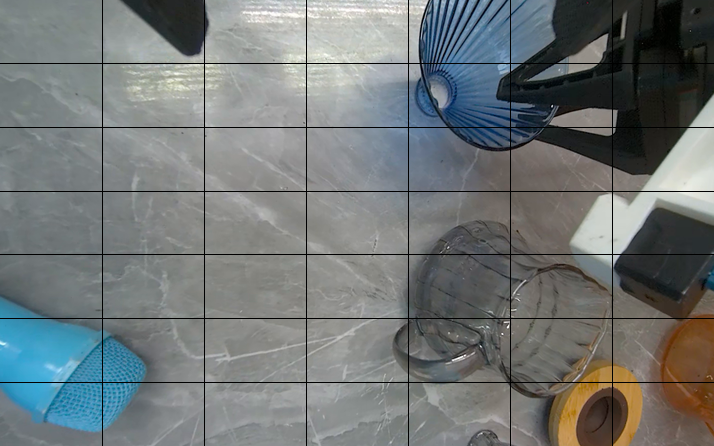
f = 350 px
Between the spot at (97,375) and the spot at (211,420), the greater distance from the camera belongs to the spot at (211,420).
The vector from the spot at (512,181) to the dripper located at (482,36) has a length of 11.6 centimeters.
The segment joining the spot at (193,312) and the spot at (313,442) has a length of 13.3 centimeters.
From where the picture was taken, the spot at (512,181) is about 28.8 centimeters away.
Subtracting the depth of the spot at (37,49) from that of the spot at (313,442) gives 5.8 centimeters.
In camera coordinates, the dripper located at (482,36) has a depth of 22.0 centimeters.
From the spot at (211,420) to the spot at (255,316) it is 7.7 centimeters.
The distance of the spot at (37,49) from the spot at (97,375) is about 17.6 centimeters.
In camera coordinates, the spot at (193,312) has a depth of 24.0 centimeters.
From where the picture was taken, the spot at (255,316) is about 25.0 centimeters away.
